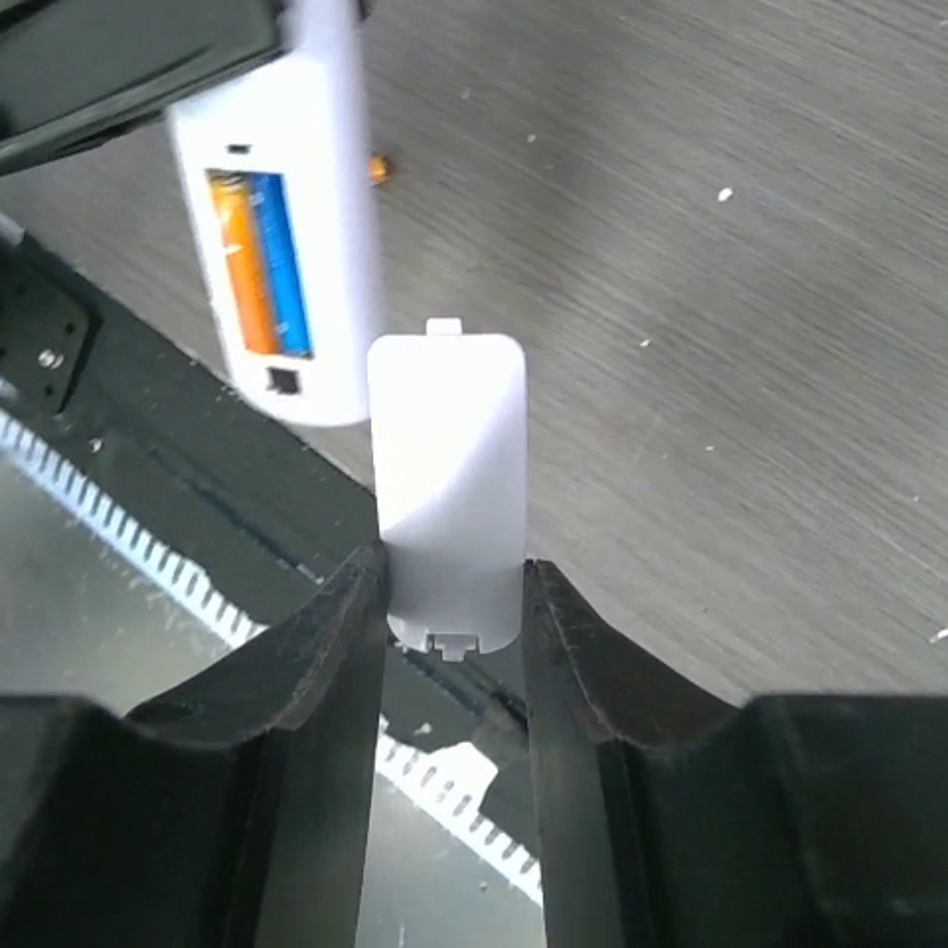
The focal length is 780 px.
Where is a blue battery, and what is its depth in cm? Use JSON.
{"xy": [265, 186], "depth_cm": 16.2}
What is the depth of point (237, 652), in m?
0.09
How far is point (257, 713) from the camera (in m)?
0.07
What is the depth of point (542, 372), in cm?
32.8
